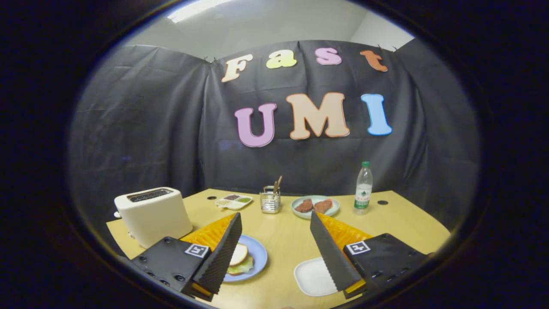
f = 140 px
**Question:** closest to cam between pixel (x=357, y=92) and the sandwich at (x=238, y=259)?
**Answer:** Looks like the sandwich at (x=238, y=259).

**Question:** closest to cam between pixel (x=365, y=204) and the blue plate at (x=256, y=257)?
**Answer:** Looks like the blue plate at (x=256, y=257).

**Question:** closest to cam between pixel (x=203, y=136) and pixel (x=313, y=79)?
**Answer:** Looks like pixel (x=313, y=79).

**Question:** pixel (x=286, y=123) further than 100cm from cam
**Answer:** no

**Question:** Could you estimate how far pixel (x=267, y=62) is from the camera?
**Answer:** Pixel (x=267, y=62) sits about 84.0cm away.

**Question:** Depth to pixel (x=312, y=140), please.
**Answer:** 79.9cm, roughly.

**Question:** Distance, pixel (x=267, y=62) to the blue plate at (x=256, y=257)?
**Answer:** Best guess: 128.1cm.

